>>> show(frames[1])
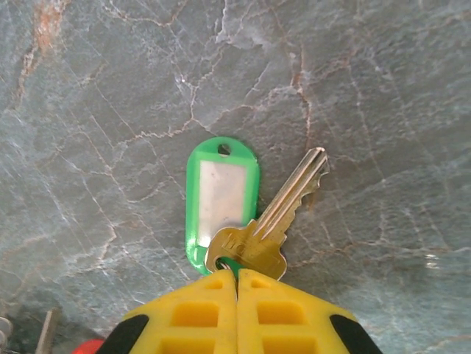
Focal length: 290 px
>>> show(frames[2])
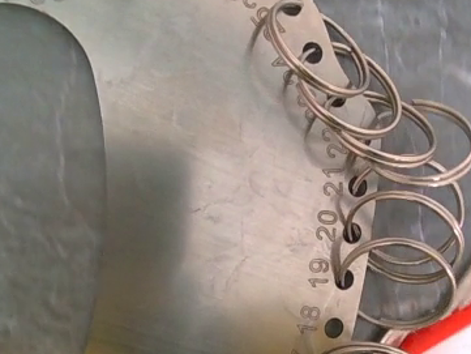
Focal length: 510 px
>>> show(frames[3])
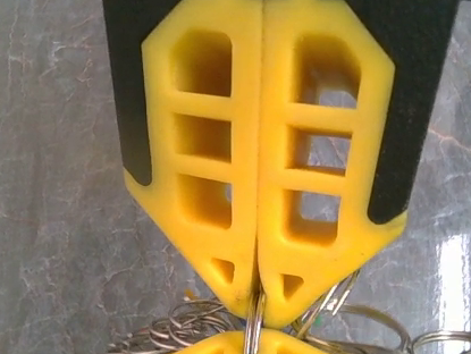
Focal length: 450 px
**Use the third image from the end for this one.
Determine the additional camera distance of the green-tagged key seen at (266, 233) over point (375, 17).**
2.3 cm

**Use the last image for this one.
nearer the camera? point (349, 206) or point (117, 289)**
point (349, 206)

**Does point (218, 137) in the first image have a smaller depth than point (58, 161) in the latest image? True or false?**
true

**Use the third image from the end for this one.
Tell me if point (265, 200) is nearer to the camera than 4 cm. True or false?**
false

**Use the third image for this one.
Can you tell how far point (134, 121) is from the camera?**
7.7 cm

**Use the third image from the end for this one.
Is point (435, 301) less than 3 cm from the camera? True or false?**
false

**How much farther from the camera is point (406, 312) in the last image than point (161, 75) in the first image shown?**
14.2 cm

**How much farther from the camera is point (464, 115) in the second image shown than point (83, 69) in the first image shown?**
2.0 cm

